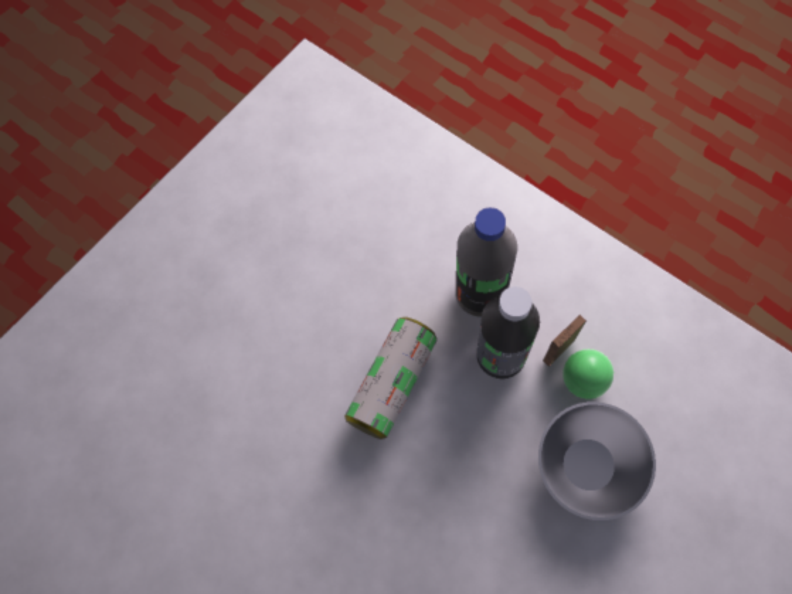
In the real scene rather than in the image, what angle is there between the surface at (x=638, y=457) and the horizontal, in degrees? 55
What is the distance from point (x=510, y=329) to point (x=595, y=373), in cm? 13.6
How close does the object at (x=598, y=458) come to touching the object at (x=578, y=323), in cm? 5.9
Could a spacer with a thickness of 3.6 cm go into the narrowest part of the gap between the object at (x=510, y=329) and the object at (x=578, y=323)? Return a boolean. false
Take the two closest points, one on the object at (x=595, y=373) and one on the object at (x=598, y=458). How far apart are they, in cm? 1.1
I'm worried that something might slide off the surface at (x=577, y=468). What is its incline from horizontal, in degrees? 0
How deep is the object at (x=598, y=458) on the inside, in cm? 4.2
